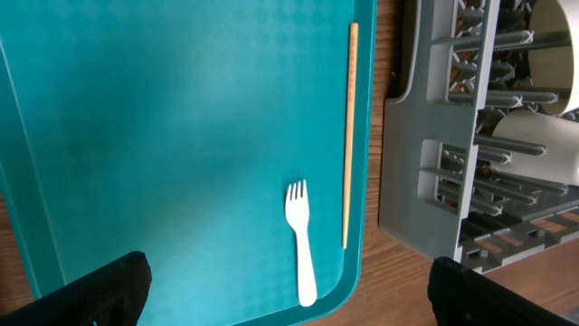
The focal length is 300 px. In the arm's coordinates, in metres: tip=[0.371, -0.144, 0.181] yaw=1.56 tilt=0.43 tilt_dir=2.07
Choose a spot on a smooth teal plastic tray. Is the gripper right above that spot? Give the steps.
Smooth teal plastic tray: pixel (174, 98)
Where the gripper would land: (212, 152)
Offset right in the image: about -0.029 m
Offset up in the image: about 0.048 m
Image right, in the arm's axes = (cos(yaw), sin(yaw)) = (cos(1.56), sin(1.56)) = (0.011, 1.000)
Image up, in the arm's axes = (-sin(yaw), cos(yaw)) = (-1.000, 0.011)
Move = offset right * image right + offset up * image up = -0.029 * (0.011, 1.000) + 0.048 * (-1.000, 0.011) = (-0.048, -0.028) m
Target = tip + move = (0.371, -0.144) + (-0.048, -0.028) = (0.323, -0.172) m
Length of the move = sqrt((-0.048)^2 + (-0.028)^2) = 0.056 m
Lined up (within 0.02 m)? 0.056 >= 0.02, so no
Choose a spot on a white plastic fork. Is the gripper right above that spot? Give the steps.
White plastic fork: pixel (296, 198)
Where the gripper would land: (212, 152)
Offset right in the image: about 0.080 m
Offset up in the image: about -0.053 m
Image right, in the arm's axes = (cos(yaw), sin(yaw)) = (cos(1.56), sin(1.56)) = (0.011, 1.000)
Image up, in the arm's axes = (-sin(yaw), cos(yaw)) = (-1.000, 0.011)
Move = offset right * image right + offset up * image up = 0.080 * (0.011, 1.000) + (-0.053) * (-1.000, 0.011) = (0.054, 0.079) m
Target = tip + move = (0.371, -0.144) + (0.054, 0.079) = (0.425, -0.065) m
Length of the move = sqrt(0.054^2 + 0.079^2) = 0.096 m
Lined up (within 0.02 m)? 0.096 >= 0.02, so no
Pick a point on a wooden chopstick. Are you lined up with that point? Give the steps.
Wooden chopstick: pixel (353, 62)
Where the gripper would land: (212, 152)
Offset right in the image: about 0.136 m
Offset up in the image: about 0.081 m
Image right, in the arm's axes = (cos(yaw), sin(yaw)) = (cos(1.56), sin(1.56)) = (0.011, 1.000)
Image up, in the arm's axes = (-sin(yaw), cos(yaw)) = (-1.000, 0.011)
Move = offset right * image right + offset up * image up = 0.136 * (0.011, 1.000) + 0.081 * (-1.000, 0.011) = (-0.080, 0.137) m
Target = tip + move = (0.371, -0.144) + (-0.080, 0.137) = (0.291, -0.007) m
Length of the move = sqrt((-0.080)^2 + 0.137^2) = 0.159 m
Lined up (within 0.02 m)? 0.159 >= 0.02, so no
